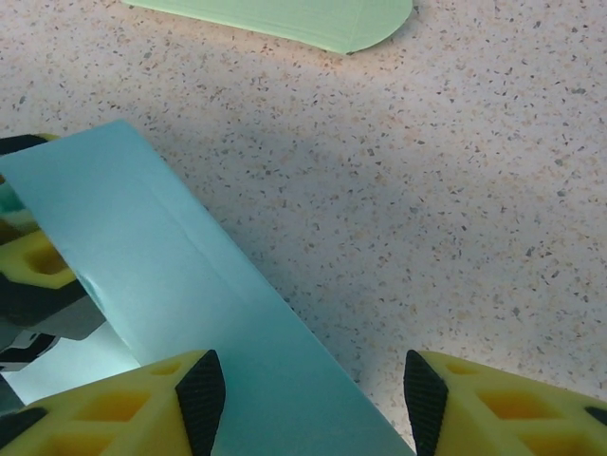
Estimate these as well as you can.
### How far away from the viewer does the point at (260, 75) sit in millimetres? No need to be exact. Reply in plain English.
About 224 mm from the camera.

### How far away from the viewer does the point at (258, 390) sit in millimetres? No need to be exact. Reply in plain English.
About 92 mm from the camera.

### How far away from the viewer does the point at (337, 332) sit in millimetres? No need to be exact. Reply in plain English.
About 192 mm from the camera.

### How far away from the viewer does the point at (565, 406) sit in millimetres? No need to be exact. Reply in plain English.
About 62 mm from the camera.

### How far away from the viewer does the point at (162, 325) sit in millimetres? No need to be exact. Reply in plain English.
About 98 mm from the camera.

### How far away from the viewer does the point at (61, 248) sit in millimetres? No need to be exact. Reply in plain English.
About 105 mm from the camera.

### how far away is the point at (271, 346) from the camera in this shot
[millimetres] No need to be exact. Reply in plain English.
Maybe 96 mm.

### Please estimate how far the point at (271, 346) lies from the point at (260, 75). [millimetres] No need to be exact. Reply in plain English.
I get 179 mm.

